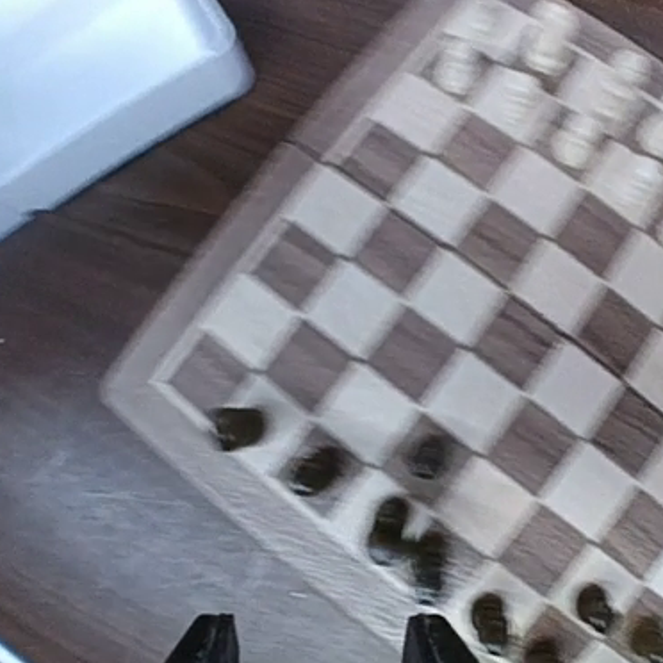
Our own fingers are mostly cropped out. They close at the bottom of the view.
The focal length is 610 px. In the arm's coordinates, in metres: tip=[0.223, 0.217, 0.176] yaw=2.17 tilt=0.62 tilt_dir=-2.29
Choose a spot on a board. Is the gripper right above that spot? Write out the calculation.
Board: pixel (414, 278)
Spot straight below the gripper: (380, 528)
Offset right in the image ~ 0.016 m
Offset up in the image ~ 0.098 m
Image right, in the arm's axes = (cos(yaw), sin(yaw)) = (cos(2.17), sin(2.17)) = (-0.564, 0.826)
Image up, in the arm's axes = (-sin(yaw), cos(yaw)) = (-0.826, -0.564)
Move = offset right * image right + offset up * image up = 0.016 * (-0.564, 0.826) + 0.098 * (-0.826, -0.564) = (-0.090, -0.042) m
Goal = tip + move = (0.223, 0.217) + (-0.090, -0.042) = (0.133, 0.175) m
Distance to move = sqrt((-0.090)**2 + (-0.042)**2) = 0.099 m
Lined up (within 0.02 m)? 0.099 >= 0.02, so no
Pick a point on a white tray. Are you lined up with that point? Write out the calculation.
White tray: pixel (70, 38)
Spot straight below the gripper: (380, 528)
Offset right in the image ~ -0.177 m
Offset up in the image ~ 0.270 m
Image right, in the arm's axes = (cos(yaw), sin(yaw)) = (cos(2.17), sin(2.17)) = (-0.564, 0.826)
Image up, in the arm's axes = (-sin(yaw), cos(yaw)) = (-0.826, -0.564)
Move = offset right * image right + offset up * image up = -0.177 * (-0.564, 0.826) + 0.270 * (-0.826, -0.564) = (-0.123, -0.298) m
Goal = tip + move = (0.223, 0.217) + (-0.123, -0.298) = (0.100, -0.081) m
Distance to move = sqrt((-0.123)**2 + (-0.298)**2) = 0.322 m
Lined up (within 0.02 m)? 0.322 >= 0.02, so no
